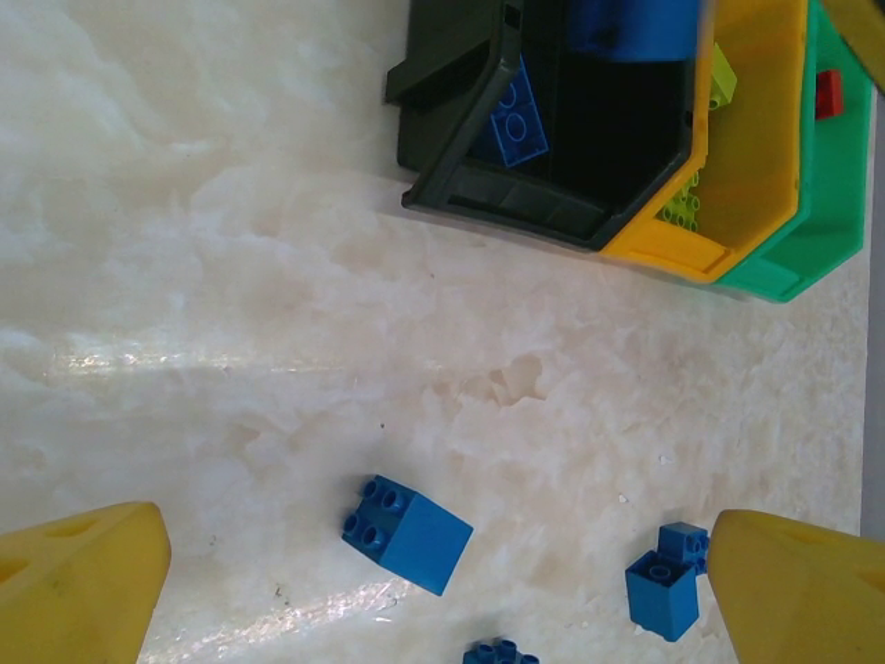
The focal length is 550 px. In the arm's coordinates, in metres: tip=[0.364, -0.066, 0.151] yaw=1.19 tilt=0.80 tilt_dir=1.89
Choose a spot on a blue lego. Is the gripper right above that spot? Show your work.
Blue lego: pixel (412, 534)
Going straight down, the gripper lands at: (209, 432)
Error right in the picture ≈ 0.070 m
Error up in the picture ≈ -0.044 m
Picture right, in the arm's axes = (cos(yaw), sin(yaw)) = (cos(1.19), sin(1.19)) = (0.372, 0.928)
Picture up, in the arm's axes = (-sin(yaw), cos(yaw)) = (-0.928, 0.372)
Move = error right * picture right + error up * picture up = 0.070 * (0.372, 0.928) + (-0.044) * (-0.928, 0.372) = (0.067, 0.049) m
Target = tip + move = (0.364, -0.066) + (0.067, 0.049) = (0.431, -0.017) m
Length of the move = sqrt(0.067^2 + 0.049^2) = 0.083 m
Lined up (within 0.02 m)? 0.083 >= 0.02, so no
